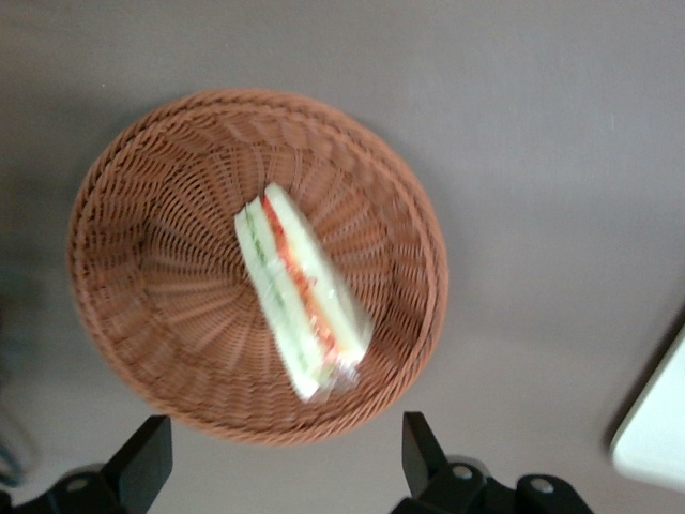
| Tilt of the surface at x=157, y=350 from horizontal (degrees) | 55 |
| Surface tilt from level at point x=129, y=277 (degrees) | 59 |
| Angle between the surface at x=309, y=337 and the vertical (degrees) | 49 |
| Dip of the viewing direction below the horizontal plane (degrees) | 71 |
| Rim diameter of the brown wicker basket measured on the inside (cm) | 27.2 |
